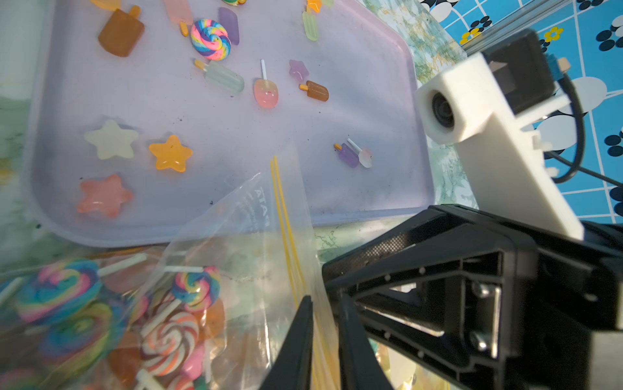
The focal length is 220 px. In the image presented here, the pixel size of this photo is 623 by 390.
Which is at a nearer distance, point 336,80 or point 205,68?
point 205,68

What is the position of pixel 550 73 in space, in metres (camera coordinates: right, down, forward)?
(0.096, -0.043, 0.091)

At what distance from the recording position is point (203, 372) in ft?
0.409

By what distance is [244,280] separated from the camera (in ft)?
0.534

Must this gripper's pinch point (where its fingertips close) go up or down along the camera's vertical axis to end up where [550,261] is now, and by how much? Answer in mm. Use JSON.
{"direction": "up", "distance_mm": 22}

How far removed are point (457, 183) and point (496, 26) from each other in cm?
49.6

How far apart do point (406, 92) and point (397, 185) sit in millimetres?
159

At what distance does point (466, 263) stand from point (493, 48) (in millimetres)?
86

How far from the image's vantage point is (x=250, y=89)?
7.31 inches

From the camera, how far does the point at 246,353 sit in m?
0.151

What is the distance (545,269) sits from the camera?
0.284 feet

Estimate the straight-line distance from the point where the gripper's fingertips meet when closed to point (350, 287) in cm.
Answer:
1.7

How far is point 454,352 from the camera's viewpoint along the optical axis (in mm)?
97

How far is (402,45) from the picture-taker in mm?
369

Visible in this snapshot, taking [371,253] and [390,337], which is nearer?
[390,337]

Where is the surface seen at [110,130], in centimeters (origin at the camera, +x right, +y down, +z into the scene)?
(-12.3, -2.9, 12.6)

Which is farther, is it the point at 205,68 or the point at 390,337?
the point at 205,68

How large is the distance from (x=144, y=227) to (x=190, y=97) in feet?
0.287

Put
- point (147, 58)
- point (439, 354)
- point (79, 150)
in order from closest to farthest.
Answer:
point (439, 354) < point (79, 150) < point (147, 58)

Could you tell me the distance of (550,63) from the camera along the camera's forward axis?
0.100 meters

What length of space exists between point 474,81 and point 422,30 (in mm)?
475

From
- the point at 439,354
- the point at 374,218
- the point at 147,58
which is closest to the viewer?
the point at 439,354

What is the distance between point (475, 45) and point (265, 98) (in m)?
0.749

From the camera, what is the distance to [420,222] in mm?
131

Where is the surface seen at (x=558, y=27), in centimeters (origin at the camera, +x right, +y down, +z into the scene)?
(57.7, -35.5, 52.9)

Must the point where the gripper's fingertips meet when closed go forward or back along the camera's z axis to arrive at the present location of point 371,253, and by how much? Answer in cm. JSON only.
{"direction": "forward", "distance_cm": 3.1}

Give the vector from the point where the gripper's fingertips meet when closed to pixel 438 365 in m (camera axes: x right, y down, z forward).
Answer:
(0.051, 0.025, 0.001)
